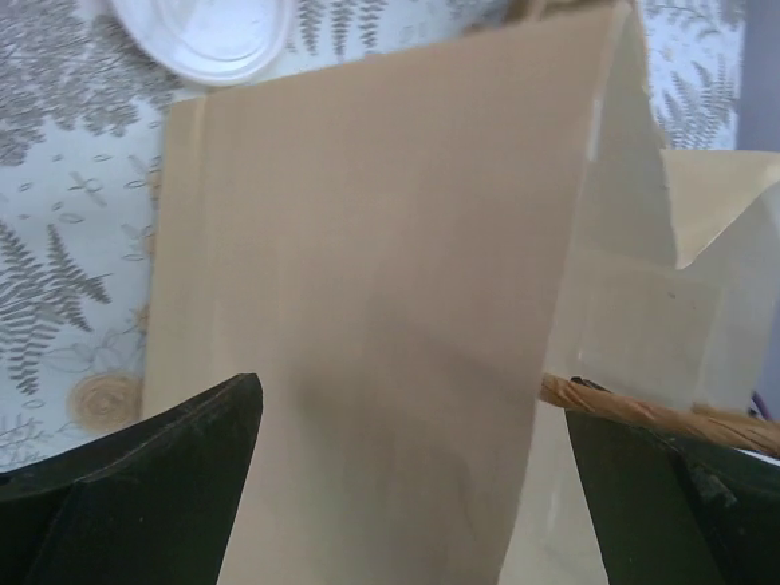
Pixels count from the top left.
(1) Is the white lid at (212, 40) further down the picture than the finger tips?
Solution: No
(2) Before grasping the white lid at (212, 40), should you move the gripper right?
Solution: No
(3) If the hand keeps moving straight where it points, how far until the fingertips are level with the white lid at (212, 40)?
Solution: Roughly 21.1 centimetres
